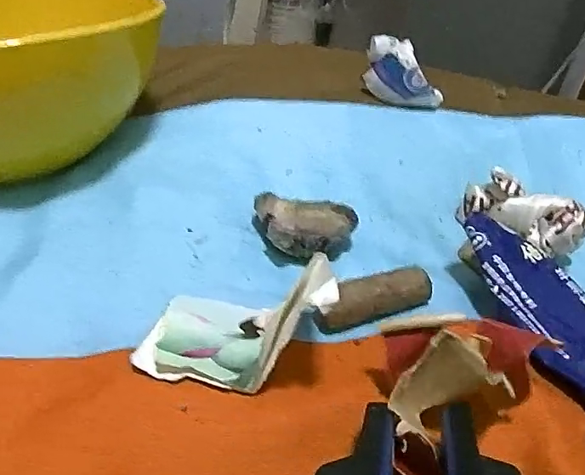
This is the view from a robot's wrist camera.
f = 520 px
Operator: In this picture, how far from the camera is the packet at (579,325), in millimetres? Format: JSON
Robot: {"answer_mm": 155}
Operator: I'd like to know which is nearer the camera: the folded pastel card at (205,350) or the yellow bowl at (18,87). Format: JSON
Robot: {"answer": "folded pastel card"}
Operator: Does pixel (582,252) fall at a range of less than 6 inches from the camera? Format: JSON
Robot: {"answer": false}
